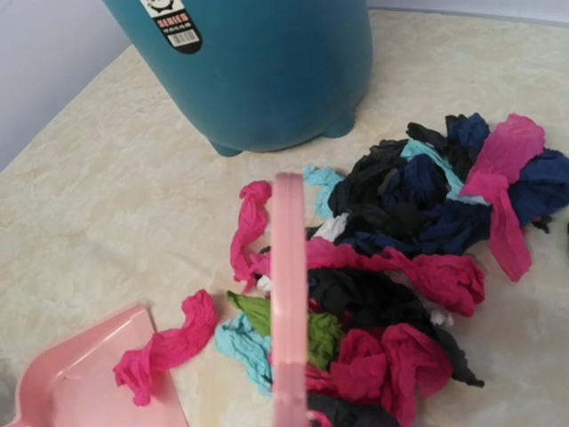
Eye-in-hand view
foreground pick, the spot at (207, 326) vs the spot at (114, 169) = The spot at (207, 326).
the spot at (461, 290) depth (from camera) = 27.2 cm.
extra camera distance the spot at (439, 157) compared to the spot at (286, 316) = 21.1 cm.
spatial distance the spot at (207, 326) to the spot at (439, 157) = 21.6 cm.
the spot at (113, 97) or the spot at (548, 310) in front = The spot at (548, 310).
